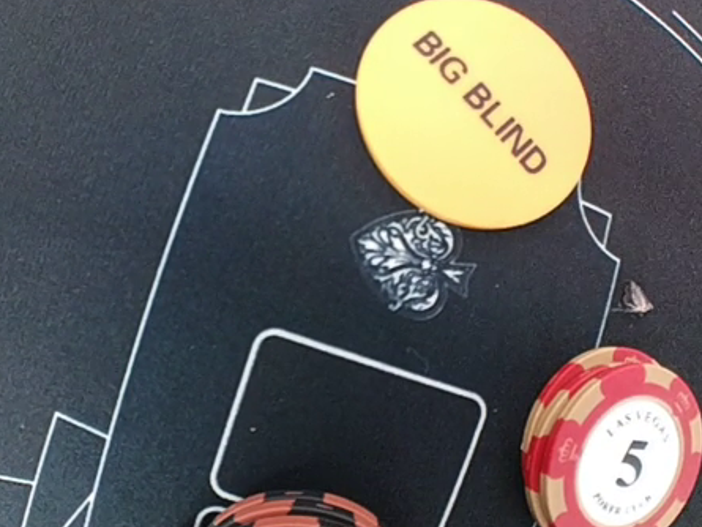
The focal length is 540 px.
Query: How far into the scene is the spot at pixel (71, 264), counting from the camera? I need it in inches. A rough figure will do. Tell me briefly.
Result: Close to 4 inches.
Query: Need depth of the spot at pixel (404, 265) from the camera. I need it in inches. A rough figure will do. Tell me briefly.
Result: Close to 4 inches.
Query: What's the camera depth reading for the spot at pixel (362, 396)? I need it in inches. A rough figure will do. Tell me briefly.
Result: Depth: 4 inches.
Query: please estimate depth for the spot at pixel (19, 74)
I need it in inches. A rough figure will do. Tell me briefly.
Result: About 4 inches.
